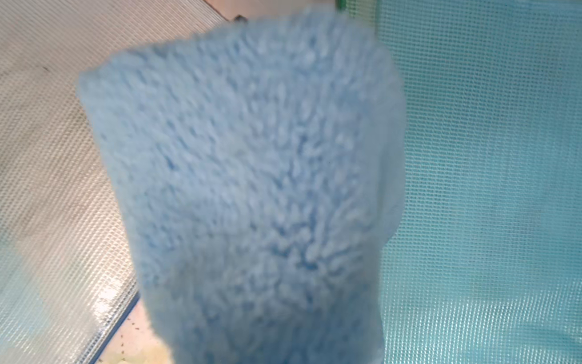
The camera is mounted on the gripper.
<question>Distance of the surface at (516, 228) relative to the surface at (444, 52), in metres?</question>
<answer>0.143 m.</answer>
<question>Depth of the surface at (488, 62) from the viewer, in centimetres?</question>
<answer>23.3 cm.</answer>
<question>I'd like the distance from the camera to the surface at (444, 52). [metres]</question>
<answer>0.231 m.</answer>
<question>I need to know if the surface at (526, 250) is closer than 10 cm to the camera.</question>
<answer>No.</answer>
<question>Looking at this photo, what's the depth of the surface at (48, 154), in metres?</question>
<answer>0.229 m.</answer>
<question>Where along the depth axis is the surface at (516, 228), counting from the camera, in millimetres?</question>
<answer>240 mm.</answer>
